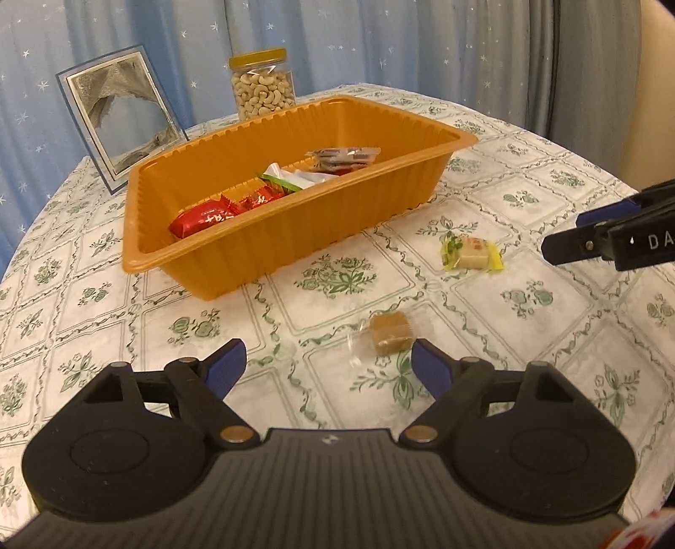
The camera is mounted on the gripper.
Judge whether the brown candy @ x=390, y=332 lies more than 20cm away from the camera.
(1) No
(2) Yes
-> 1
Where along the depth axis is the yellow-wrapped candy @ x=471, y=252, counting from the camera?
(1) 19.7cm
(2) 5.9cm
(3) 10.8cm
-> 1
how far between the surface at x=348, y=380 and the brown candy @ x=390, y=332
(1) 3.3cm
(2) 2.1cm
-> 1
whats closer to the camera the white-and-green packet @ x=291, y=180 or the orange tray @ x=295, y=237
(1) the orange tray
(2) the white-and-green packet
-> 1
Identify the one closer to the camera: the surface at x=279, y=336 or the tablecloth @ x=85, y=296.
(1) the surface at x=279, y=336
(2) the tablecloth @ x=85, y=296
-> 1
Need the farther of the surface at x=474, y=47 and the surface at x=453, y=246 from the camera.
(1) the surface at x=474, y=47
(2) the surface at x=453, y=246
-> 1
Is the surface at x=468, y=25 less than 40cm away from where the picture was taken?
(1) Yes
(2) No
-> 2
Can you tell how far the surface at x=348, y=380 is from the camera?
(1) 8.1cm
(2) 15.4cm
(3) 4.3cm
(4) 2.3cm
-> 2
